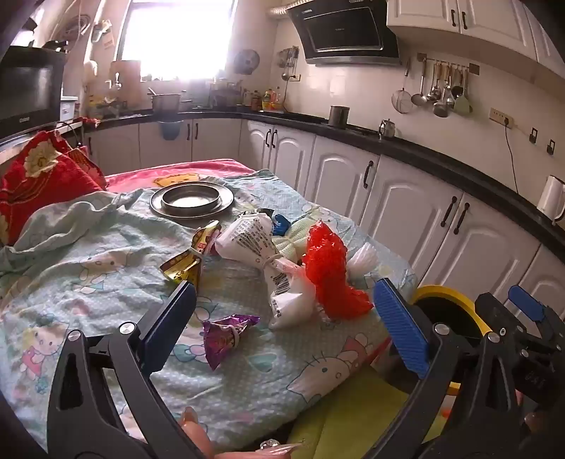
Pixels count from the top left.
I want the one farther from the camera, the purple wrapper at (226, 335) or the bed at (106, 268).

bed

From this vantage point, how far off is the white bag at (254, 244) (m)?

0.263

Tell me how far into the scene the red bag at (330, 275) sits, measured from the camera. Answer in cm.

23.6

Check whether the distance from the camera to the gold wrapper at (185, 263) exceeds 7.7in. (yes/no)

yes

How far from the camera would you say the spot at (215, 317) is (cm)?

23.6

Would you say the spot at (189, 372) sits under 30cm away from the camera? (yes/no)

yes

